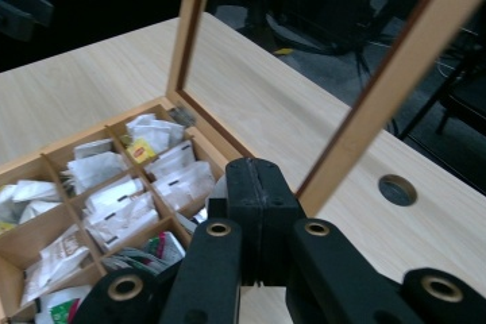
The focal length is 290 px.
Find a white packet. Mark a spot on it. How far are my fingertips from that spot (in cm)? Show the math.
Where the fingertips would meet: pixel (246, 178), depth ≈ 11.2 cm
White packet: pixel (31, 189), depth ≈ 28.3 cm
Ahead = object depth − fingertip depth = 28.3 − 11.2 = 17.1 cm
Right of the fingertips ≈ -19.5 cm
Down from the fingertips ≈ 2.1 cm
Total distance = √(ahead² + right² + down²) = √(17.1² + (-19.5)² + 2.1²) = 26.0 cm
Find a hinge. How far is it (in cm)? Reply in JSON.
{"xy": [182, 118], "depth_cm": 34.0}
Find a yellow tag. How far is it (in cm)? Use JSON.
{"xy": [139, 150], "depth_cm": 32.3}
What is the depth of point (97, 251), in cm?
24.1
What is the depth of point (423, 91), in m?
1.53
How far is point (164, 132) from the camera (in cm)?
32.7
